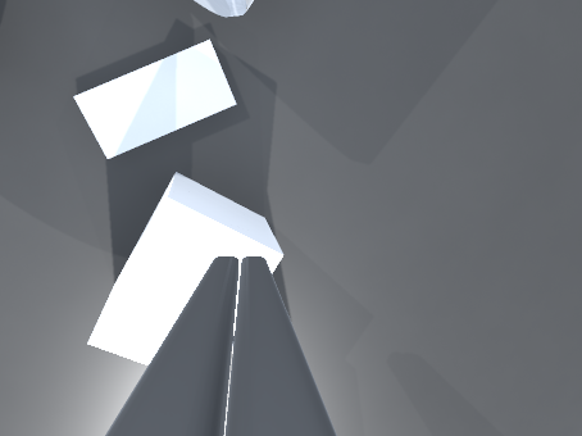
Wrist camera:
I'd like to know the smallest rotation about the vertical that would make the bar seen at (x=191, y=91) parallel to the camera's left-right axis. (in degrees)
21°.

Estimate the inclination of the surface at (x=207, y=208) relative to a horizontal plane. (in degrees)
90°.

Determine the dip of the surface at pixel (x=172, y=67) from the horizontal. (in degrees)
0°.

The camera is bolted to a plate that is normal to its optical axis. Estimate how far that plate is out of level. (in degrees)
23°.

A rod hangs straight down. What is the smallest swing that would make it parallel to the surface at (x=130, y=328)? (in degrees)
90°.

